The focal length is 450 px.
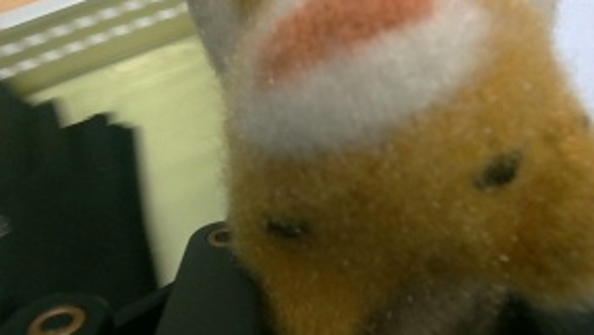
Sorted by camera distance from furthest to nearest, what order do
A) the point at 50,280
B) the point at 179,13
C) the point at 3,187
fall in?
the point at 179,13
the point at 3,187
the point at 50,280

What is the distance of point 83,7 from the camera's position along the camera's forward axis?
0.267 meters

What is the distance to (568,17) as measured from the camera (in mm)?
293

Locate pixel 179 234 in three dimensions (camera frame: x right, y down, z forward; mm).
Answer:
(-66, 38, 257)

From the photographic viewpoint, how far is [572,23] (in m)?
0.291

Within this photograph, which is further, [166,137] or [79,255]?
[166,137]

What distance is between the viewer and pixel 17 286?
22.6 centimetres

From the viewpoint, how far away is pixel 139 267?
0.762ft

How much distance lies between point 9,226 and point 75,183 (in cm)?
3.9

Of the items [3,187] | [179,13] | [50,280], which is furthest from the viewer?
[179,13]

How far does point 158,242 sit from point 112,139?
0.064 metres

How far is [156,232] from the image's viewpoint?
0.257 meters

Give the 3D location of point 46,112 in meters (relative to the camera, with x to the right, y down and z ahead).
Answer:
(-0.144, -0.031, 0.266)

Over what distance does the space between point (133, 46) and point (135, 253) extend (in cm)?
13.9

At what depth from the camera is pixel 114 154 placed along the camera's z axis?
0.256 metres

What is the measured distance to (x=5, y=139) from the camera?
264 mm

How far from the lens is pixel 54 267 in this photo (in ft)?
0.748

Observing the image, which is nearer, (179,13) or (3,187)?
(3,187)

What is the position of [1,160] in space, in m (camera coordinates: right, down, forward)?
(-0.165, -0.004, 0.258)

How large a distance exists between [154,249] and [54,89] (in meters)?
0.130

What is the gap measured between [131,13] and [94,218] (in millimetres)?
127

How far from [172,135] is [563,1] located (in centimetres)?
27.3

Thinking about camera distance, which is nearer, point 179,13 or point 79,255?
point 79,255
